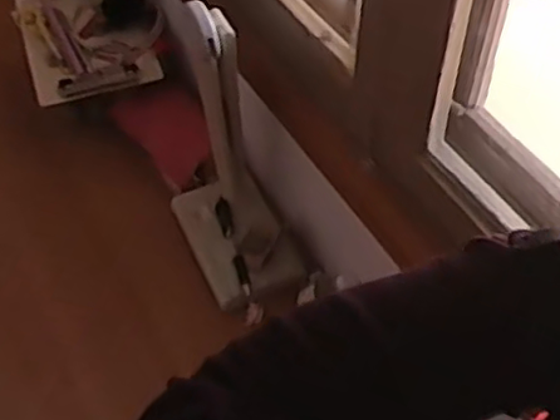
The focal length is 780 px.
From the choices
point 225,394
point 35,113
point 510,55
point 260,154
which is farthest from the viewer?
point 510,55

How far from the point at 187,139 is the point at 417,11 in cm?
45.6

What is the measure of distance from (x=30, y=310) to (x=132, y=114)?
0.856 feet

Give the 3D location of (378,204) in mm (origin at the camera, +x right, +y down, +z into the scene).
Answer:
(88, -4, 686)

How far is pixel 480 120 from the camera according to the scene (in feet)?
2.094

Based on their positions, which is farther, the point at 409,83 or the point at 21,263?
the point at 21,263

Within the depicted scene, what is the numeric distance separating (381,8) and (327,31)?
0.406 ft

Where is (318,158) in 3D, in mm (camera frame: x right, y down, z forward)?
(37, -49, 742)

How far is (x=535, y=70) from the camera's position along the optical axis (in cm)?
267.6

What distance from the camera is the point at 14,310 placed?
0.881 metres

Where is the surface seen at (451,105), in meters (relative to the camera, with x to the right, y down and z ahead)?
(0.133, -0.081, 0.598)

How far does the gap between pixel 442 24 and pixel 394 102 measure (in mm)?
98

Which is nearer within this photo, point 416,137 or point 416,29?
point 416,29

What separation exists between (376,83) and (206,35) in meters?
0.172

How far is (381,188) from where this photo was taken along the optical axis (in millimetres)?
674

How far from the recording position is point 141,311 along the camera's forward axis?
2.878 ft

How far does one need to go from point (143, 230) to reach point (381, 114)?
0.387m

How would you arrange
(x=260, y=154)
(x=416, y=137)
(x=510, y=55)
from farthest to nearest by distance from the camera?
1. (x=510, y=55)
2. (x=260, y=154)
3. (x=416, y=137)

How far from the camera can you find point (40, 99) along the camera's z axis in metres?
0.948

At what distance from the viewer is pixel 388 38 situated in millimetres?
576

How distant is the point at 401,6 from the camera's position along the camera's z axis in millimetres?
552

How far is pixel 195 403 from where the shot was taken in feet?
1.110

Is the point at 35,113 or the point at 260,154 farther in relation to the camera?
the point at 35,113
